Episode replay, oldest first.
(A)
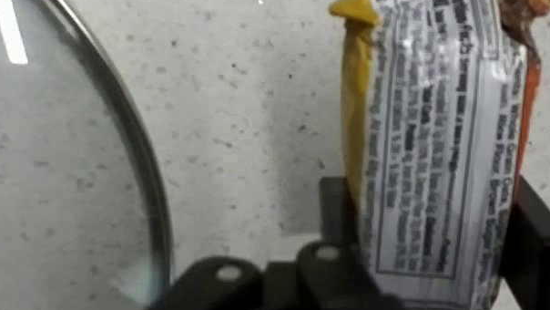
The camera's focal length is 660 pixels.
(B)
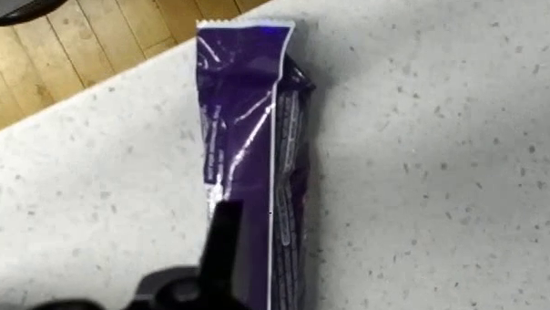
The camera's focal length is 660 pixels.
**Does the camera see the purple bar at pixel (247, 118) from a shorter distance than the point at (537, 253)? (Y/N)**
Y

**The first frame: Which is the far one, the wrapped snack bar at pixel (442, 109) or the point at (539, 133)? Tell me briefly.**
The point at (539, 133), by depth.

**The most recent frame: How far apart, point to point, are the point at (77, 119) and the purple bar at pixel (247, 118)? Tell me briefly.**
Around 7.2cm.

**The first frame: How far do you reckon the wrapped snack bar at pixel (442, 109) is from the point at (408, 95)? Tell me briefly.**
They're about 0.8cm apart.

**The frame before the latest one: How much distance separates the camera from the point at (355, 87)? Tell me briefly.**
The camera is 14.4cm from the point at (355, 87).

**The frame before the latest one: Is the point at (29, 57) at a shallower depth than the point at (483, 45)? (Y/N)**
N

